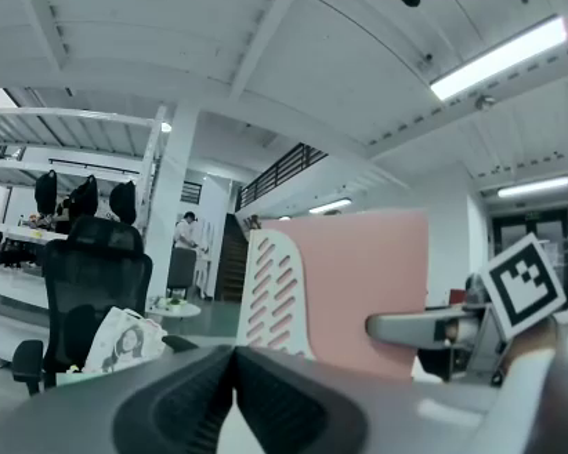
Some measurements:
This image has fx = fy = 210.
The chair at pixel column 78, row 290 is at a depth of 2 feet.
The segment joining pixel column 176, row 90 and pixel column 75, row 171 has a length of 4 feet.
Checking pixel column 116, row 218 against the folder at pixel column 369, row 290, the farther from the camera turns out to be pixel column 116, row 218.
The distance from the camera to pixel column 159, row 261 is 5 feet.
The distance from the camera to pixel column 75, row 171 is 3 feet.
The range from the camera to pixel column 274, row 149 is 23 feet.
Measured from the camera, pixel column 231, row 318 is 8 feet away.
